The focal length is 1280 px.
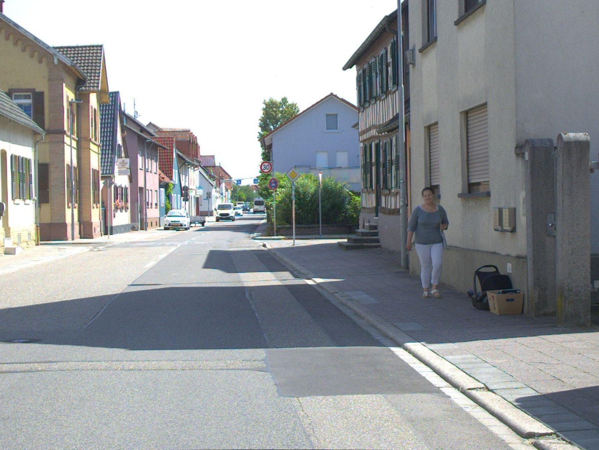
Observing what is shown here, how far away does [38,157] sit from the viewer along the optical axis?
156ft

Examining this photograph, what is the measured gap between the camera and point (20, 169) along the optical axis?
4300cm

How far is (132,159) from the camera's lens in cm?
7784

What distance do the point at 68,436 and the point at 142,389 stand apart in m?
2.24

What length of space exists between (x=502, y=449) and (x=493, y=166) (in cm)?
1121

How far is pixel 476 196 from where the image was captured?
778 inches

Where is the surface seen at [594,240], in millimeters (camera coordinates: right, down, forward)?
(3178, 166, 13893)

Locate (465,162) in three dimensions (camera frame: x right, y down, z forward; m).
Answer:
(2.63, -0.98, 20.38)

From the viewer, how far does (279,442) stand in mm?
8270

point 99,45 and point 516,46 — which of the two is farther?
point 99,45

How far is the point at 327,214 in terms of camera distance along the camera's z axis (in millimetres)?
63731

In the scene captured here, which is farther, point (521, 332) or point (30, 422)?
point (521, 332)

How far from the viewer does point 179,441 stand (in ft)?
27.3

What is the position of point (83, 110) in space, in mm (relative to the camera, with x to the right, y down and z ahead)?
(-10636, -5605, 62907)

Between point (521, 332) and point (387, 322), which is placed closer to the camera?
point (521, 332)

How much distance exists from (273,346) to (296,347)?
30 cm

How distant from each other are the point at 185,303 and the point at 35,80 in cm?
4146

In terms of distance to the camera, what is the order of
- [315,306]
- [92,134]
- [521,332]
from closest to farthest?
[521,332] < [315,306] < [92,134]

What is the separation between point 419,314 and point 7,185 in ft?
85.4

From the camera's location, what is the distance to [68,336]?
586 inches

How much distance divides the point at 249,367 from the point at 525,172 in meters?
5.99

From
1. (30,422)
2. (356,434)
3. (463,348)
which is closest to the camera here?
(356,434)

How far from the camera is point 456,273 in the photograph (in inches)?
831
